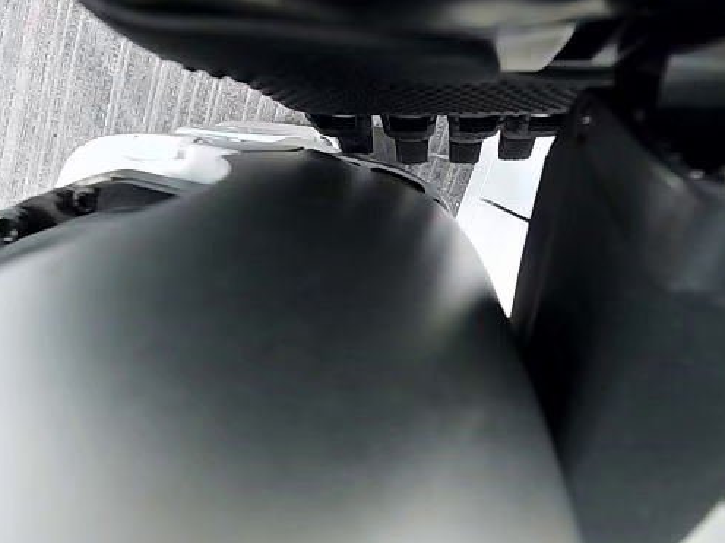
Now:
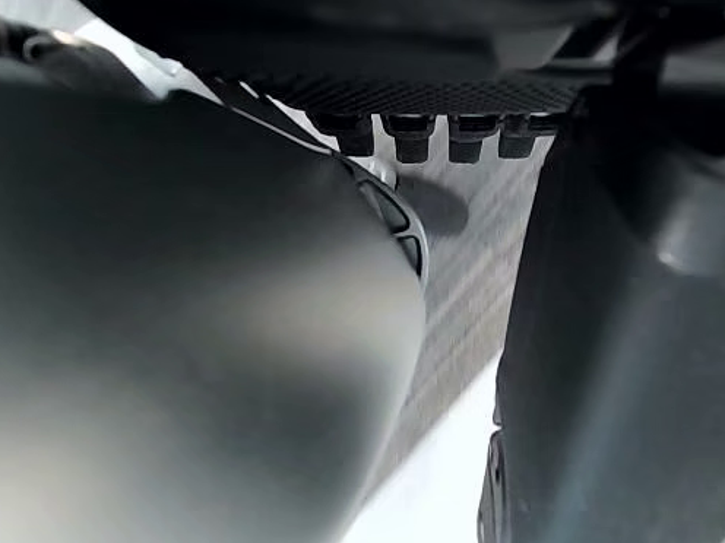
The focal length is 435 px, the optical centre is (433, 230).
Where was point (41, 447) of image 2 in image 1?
out of view
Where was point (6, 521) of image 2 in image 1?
out of view
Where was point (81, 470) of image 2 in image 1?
out of view
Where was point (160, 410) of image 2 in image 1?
out of view
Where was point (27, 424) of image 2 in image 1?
out of view
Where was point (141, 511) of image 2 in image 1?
out of view
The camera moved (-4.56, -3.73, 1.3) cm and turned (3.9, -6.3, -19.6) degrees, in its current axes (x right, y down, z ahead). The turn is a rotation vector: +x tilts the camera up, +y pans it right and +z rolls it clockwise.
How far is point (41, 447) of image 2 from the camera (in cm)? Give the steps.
Match in image 1: out of view, so can't triangulate
Depth ≈ 6.7 cm
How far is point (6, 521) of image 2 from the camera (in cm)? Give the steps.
Match in image 1: out of view, so can't triangulate
Depth ≈ 6.6 cm
